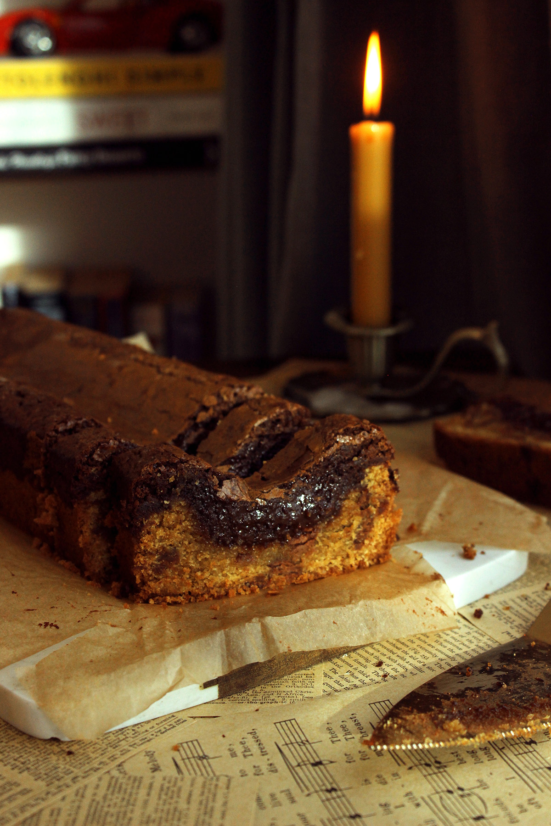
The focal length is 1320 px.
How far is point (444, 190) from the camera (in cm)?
76.5
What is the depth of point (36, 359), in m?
0.556
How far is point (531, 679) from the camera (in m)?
0.408
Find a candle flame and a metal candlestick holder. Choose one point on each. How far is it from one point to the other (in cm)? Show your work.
Candle flame: pixel (373, 78), depth ≈ 58.7 cm
Metal candlestick holder: pixel (385, 380), depth ≈ 62.5 cm
Difference in the image plane ≈ 13.4 cm
Depth difference = 62.5 - 58.7 = 3.8 cm
Total distance = √(difference in the image plane² + depth difference²) = √(13.4² + 3.8²) = 13.9 cm
